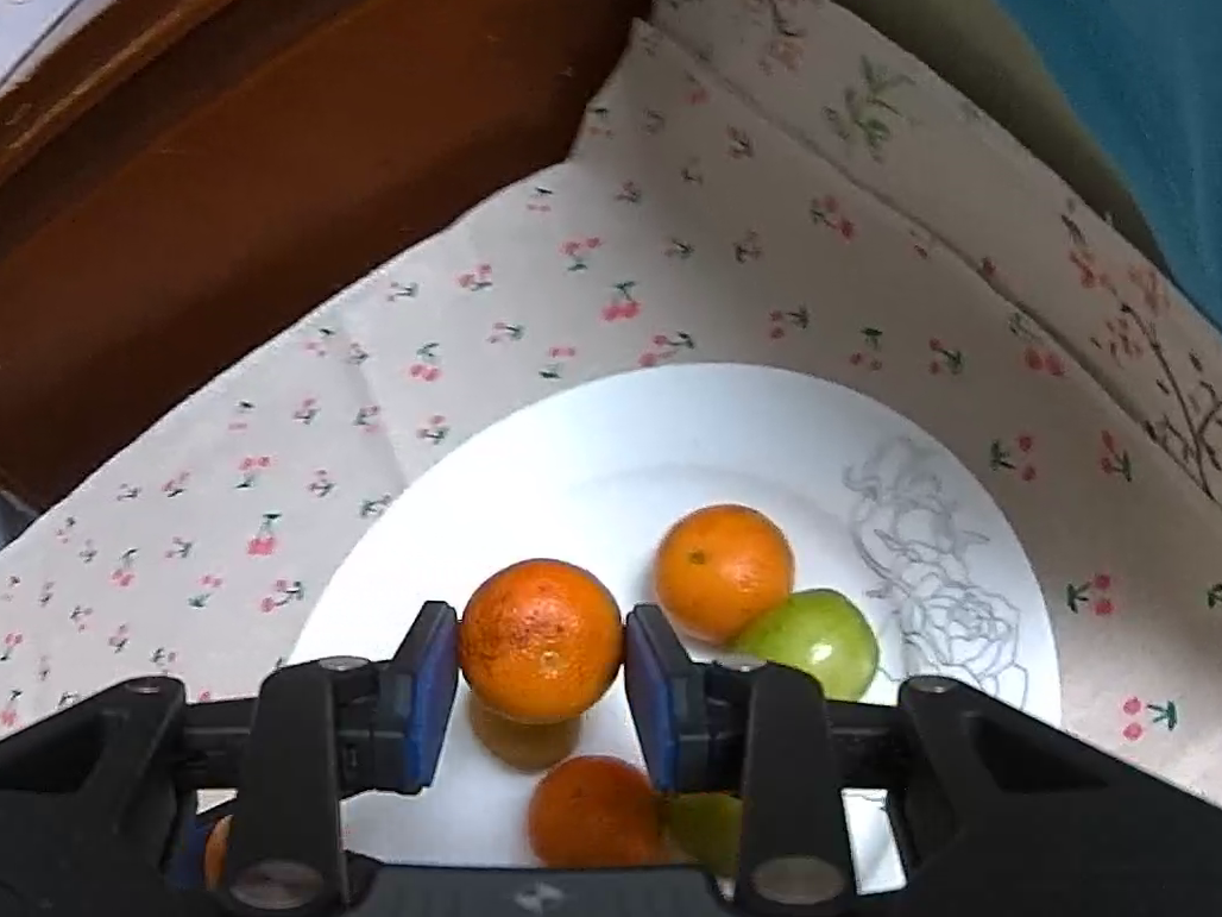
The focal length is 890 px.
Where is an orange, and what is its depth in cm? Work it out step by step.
Position in the image: (537, 644)
Opposite edges: (540, 559), (540, 722)
Apparent size = 722 − 559 = 163 px
Physical size ≈ 2.8 cm
Distance = focal length × physical size ÷ apparent size = 890 × 2.8 ÷ 163 = 15.3 cm
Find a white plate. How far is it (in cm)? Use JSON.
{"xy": [584, 477], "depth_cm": 25.7}
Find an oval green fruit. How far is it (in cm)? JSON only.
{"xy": [816, 633], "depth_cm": 17.3}
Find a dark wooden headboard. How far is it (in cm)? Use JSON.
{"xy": [385, 26], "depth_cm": 32.3}
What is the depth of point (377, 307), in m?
0.361
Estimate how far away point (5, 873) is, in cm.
5.1
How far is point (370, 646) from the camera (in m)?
0.251
